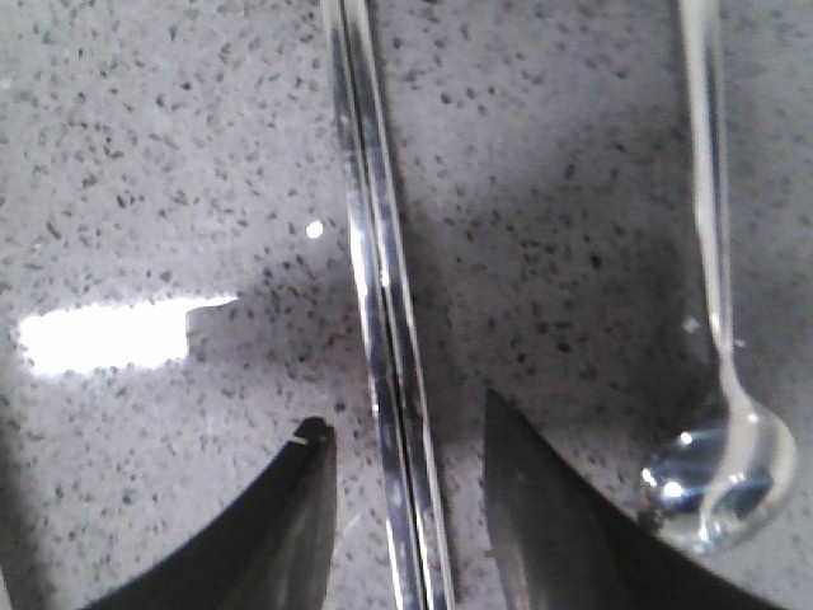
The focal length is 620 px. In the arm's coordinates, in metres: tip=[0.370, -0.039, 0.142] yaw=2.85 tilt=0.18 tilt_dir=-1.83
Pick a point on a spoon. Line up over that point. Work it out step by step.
Spoon: pixel (715, 482)
Spot straight below the gripper: (417, 406)
Error right in the picture ≈ 0.071 m
Error up in the picture ≈ -0.021 m
Picture right, in the arm's axes = (cos(yaw), sin(yaw)) = (cos(2.85), sin(2.85)) = (-0.958, 0.287)
Picture up, in the arm's axes = (-sin(yaw), cos(yaw)) = (-0.287, -0.958)
Move = error right × picture right + error up × picture up = 0.071 × (-0.958, 0.287) + (-0.021) × (-0.287, -0.958) = (-0.062, 0.040) m
Target = tip + move = (0.370, -0.039) + (-0.062, 0.040) = (0.308, 0.001) m
Distance to move = √((-0.062)² + 0.040²) = 0.074 m
Lined up to begin with (within 0.02 m)? 0.074 ≥ 0.02, so no
